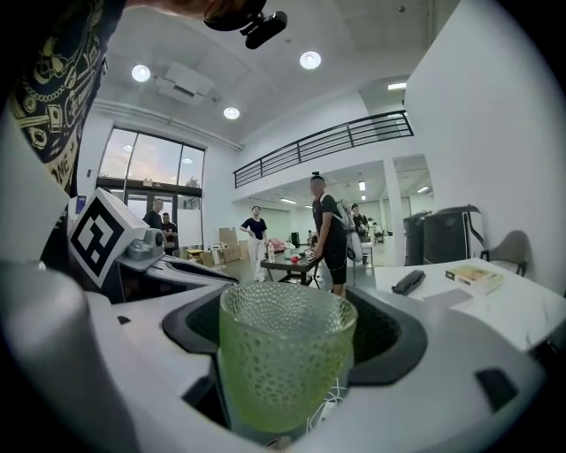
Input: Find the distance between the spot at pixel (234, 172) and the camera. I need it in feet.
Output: 17.9
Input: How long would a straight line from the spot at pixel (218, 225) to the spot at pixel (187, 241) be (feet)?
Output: 4.4
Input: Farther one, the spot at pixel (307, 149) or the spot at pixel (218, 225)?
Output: spot at pixel (218, 225)
